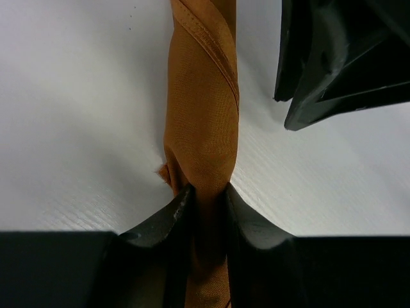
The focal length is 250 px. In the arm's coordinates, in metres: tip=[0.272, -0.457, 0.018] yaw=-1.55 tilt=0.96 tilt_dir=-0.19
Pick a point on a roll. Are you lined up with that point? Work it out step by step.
Roll: at (201, 115)
Going straight down, the gripper lands at: (205, 186)
Gap right in the picture ≈ -0.006 m
Gap up in the picture ≈ 0.039 m
Picture right, in the arm's axes = (cos(yaw), sin(yaw)) = (cos(-1.55), sin(-1.55)) = (0.021, -1.000)
Picture up, in the arm's axes = (-sin(yaw), cos(yaw)) = (1.000, 0.021)
Move = gap right × picture right + gap up × picture up = -0.006 × (0.021, -1.000) + 0.039 × (1.000, 0.021) = (0.039, 0.007) m
New position = tip + move = (0.272, -0.457) + (0.039, 0.007) = (0.311, -0.450) m
Distance to move = √(0.039² + 0.007²) = 0.040 m
Lined up (within 0.02 m)? 0.040 ≥ 0.02, so no
